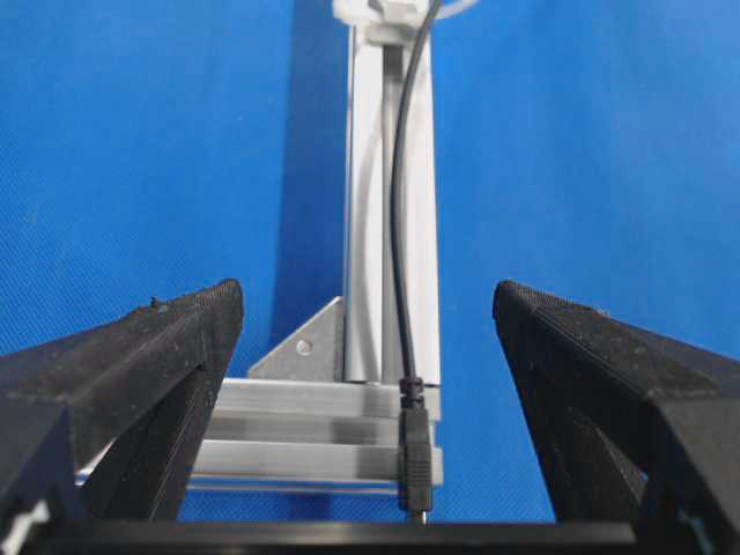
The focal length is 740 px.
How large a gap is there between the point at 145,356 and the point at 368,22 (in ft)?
0.642

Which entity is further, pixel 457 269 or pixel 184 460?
pixel 457 269

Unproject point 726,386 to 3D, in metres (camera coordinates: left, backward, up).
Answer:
(-0.043, -0.085, -0.013)

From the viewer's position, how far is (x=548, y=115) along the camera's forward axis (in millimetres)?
314

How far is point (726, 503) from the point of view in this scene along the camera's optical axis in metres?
0.067

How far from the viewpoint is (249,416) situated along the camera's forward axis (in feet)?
0.705

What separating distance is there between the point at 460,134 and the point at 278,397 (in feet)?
0.468

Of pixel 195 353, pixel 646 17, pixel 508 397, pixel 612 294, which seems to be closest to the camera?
pixel 195 353

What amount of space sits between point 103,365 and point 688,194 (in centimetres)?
27.8

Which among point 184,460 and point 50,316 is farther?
point 50,316

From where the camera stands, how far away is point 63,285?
9.83 inches

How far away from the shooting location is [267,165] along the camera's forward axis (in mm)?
282

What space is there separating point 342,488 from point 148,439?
0.107m

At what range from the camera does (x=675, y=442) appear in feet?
0.251

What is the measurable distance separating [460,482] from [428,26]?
0.511 ft

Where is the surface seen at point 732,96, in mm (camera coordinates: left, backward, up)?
(-173, -335, 81)

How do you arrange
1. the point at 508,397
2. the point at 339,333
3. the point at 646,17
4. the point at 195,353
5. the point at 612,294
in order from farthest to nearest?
1. the point at 646,17
2. the point at 612,294
3. the point at 508,397
4. the point at 339,333
5. the point at 195,353

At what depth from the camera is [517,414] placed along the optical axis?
255mm

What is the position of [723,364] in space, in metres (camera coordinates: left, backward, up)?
(-0.047, -0.093, -0.012)

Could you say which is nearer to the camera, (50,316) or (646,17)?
(50,316)

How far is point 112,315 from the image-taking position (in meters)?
0.248

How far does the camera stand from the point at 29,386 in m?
0.083

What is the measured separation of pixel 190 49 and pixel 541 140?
15.0 centimetres
